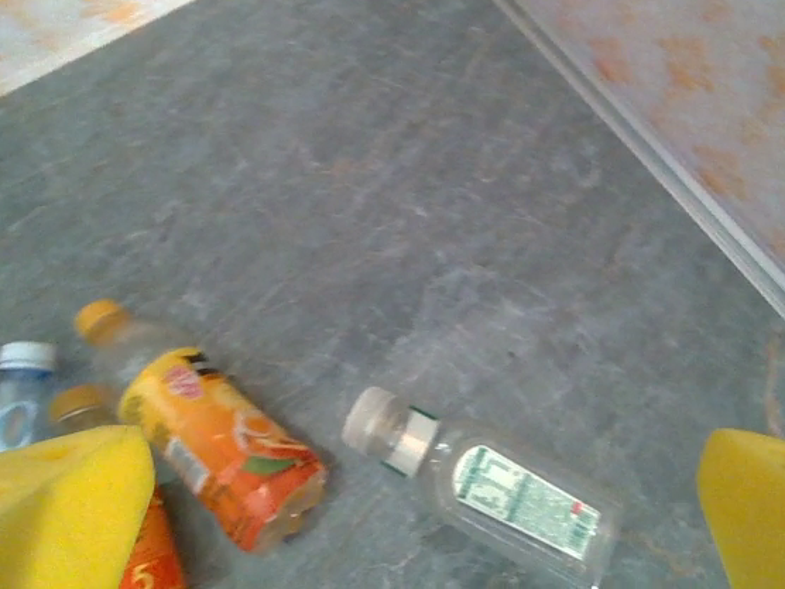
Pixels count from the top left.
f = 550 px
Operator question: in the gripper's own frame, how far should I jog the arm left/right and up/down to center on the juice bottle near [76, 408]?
229 mm left, then 182 mm down

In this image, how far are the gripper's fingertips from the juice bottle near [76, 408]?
358 mm

